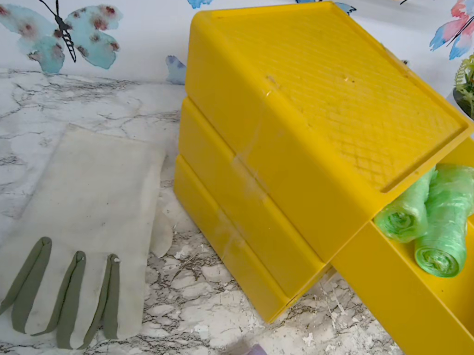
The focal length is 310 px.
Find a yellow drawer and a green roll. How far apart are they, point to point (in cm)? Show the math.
Yellow drawer: at (281, 248), depth ≈ 27.1 cm
Green roll: at (460, 186), depth ≈ 26.4 cm
Gap in the image plane ≈ 15.9 cm
Depth gap = 27.1 - 26.4 = 0.7 cm
Straight-line distance = √(gap in the image plane² + depth gap²) = √(15.9² + 0.7²) = 15.9 cm
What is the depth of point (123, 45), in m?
0.47
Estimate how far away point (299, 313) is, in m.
0.38
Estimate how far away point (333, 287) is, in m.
0.41
